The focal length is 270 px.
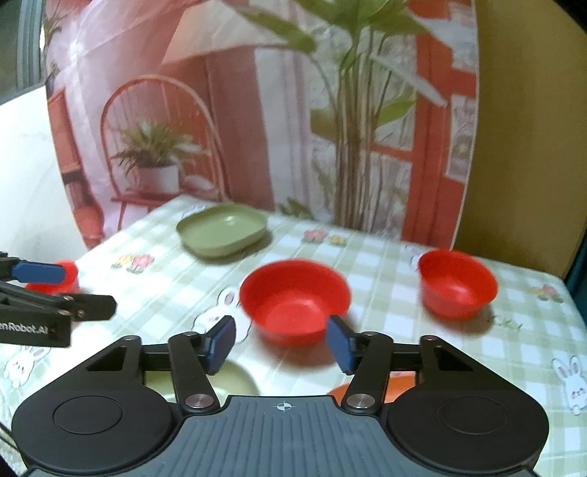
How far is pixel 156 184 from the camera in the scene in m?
0.723

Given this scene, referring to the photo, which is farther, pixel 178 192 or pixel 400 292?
pixel 178 192

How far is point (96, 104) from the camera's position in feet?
1.889

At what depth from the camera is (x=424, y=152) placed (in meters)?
0.412

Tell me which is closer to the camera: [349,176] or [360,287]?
[360,287]

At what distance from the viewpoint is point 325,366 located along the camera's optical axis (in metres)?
0.269

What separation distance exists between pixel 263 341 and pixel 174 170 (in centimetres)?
55.6

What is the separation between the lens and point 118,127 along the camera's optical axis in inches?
24.19

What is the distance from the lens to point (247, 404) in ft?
0.184

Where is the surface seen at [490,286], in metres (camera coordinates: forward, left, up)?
(0.283, -0.278, -0.040)

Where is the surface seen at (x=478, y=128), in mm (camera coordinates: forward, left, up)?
(345, -344, 220)

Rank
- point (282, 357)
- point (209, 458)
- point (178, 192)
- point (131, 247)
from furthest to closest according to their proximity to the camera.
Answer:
1. point (178, 192)
2. point (131, 247)
3. point (282, 357)
4. point (209, 458)

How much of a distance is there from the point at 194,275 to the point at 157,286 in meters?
0.061

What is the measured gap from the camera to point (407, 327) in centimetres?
30.5

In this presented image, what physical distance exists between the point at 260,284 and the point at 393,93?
1.249 feet

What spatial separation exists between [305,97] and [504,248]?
19.70 inches

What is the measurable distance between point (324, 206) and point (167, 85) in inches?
18.13

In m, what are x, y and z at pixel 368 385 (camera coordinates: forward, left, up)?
(0.062, -0.023, -0.033)

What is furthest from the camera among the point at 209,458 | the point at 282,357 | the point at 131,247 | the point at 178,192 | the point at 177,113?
the point at 178,192

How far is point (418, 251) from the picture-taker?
450 millimetres

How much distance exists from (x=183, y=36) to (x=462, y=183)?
62.9 centimetres

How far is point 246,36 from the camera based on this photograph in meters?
0.394

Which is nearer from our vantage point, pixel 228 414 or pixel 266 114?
pixel 228 414
